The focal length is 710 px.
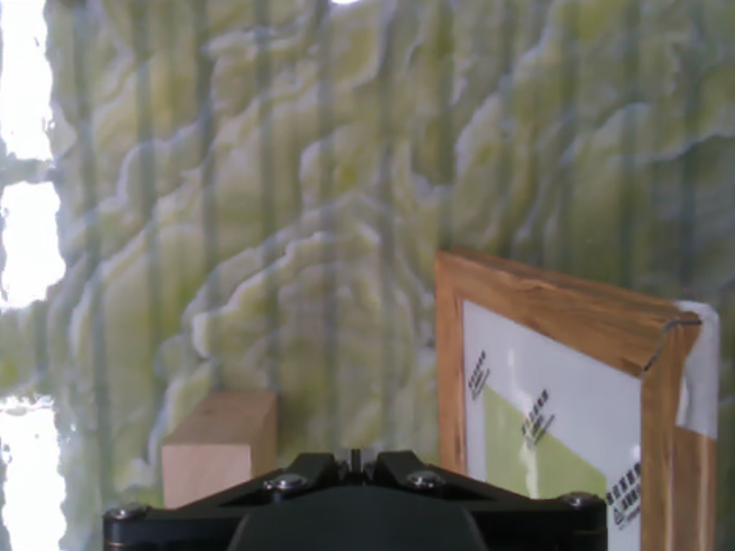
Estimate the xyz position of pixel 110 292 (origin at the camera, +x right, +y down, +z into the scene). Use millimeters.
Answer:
(-176, 12, 490)

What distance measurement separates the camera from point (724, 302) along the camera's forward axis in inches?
19.05

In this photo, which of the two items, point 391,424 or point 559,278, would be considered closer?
point 559,278

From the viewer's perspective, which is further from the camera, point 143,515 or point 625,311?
point 625,311

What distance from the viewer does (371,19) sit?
465mm

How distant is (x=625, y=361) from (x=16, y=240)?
0.406m

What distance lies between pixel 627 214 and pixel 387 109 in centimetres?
17.7

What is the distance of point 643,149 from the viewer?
473mm

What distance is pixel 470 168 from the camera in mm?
476

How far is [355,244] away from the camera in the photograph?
483 mm

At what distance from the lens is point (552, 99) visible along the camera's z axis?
470 mm

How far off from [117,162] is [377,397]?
240mm

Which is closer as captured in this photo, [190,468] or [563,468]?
[563,468]

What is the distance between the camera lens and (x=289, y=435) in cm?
50.1

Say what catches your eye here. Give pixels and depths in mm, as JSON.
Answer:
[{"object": "block", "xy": [220, 448], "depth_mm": 398}]

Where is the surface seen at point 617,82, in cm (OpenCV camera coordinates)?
(16.5, -12.8, 46.8)

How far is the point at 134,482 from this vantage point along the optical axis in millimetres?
507

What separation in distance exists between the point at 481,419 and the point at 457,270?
0.305ft
